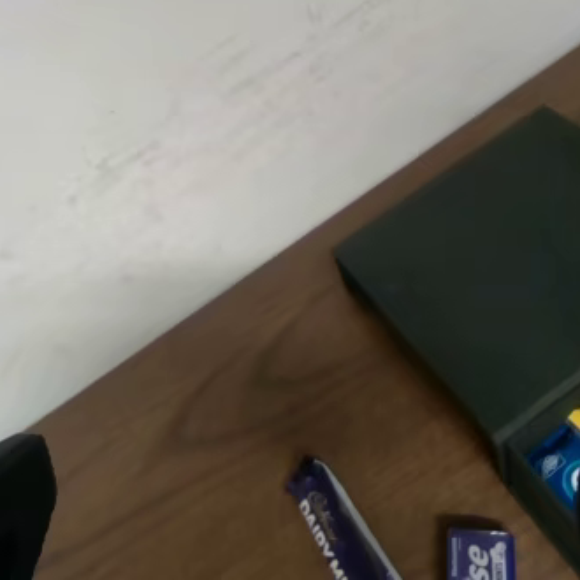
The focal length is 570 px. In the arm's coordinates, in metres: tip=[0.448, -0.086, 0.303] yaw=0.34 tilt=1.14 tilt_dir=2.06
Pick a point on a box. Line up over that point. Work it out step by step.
Box: pixel (549, 269)
Where the gripper would land: below the image
Gap right in the image ≈ 0.088 m
Gap up in the image ≈ 0.188 m
Image right, in the arm's axes = (cos(yaw), sin(yaw)) = (cos(0.34), sin(0.34)) = (0.943, 0.333)
Image up, in the arm's axes = (-sin(yaw), cos(yaw)) = (-0.333, 0.943)
Move = gap right · image right + gap up · image up = 0.088 · (0.943, 0.333) + 0.188 · (-0.333, 0.943) = (0.020, 0.207) m
Target = tip + move = (0.448, -0.086) + (0.020, 0.207) = (0.468, 0.121) m
Distance to move = √(0.020² + 0.207²) = 0.208 m
Lined up to begin with (within 0.02 m)? 0.208 ≥ 0.02, so no
